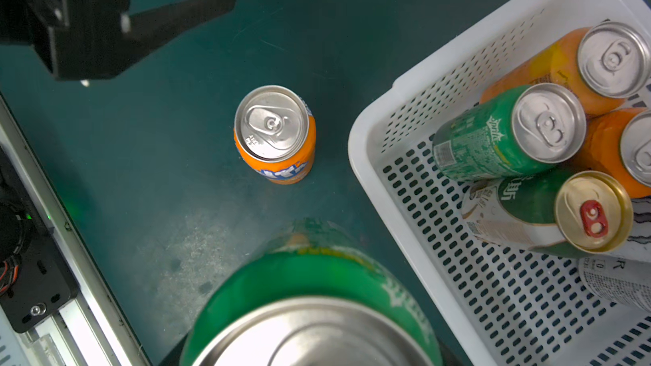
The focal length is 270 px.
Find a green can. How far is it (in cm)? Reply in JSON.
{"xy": [521, 132], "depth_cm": 19.3}
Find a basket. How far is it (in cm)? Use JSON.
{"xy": [577, 362], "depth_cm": 28.2}
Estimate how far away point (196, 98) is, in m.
0.326
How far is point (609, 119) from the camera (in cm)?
20.4
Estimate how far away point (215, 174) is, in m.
0.317
